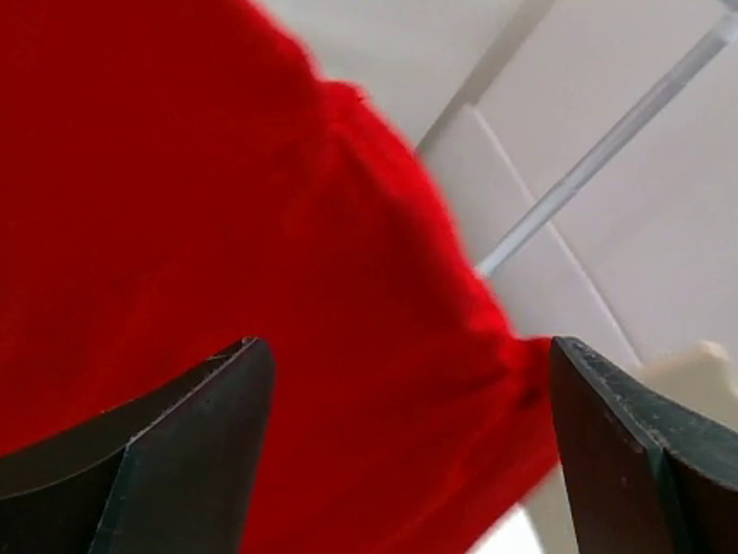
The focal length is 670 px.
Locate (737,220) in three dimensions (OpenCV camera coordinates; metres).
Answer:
(0.405, -0.063, 0.702)

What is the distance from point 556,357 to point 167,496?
3.17 inches

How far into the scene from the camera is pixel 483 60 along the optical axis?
0.92 metres

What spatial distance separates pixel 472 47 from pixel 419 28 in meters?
0.11

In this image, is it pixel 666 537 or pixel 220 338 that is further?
pixel 220 338

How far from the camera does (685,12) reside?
729mm

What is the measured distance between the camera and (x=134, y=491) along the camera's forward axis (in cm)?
8.5

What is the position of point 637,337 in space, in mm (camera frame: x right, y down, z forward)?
(329, 74, 795)

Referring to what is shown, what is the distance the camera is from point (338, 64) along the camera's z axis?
80.1 cm

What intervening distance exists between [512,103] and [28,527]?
0.92 metres

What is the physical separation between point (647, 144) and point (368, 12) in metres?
0.36

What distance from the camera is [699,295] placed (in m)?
0.74

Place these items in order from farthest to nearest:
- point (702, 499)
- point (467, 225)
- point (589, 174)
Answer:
point (467, 225) → point (589, 174) → point (702, 499)

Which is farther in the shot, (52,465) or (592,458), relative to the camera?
(592,458)

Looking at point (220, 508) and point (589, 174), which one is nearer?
point (220, 508)

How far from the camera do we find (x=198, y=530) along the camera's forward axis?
0.11 meters

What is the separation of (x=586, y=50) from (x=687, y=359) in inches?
29.03

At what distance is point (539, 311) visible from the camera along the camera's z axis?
2.940 feet

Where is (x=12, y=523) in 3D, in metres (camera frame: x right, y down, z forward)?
(-0.031, 0.022, 0.062)

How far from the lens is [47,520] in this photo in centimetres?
6.7

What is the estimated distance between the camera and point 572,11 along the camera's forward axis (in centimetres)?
83.5

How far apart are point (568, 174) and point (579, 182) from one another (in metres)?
0.01

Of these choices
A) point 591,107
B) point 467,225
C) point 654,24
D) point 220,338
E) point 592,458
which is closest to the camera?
point 592,458
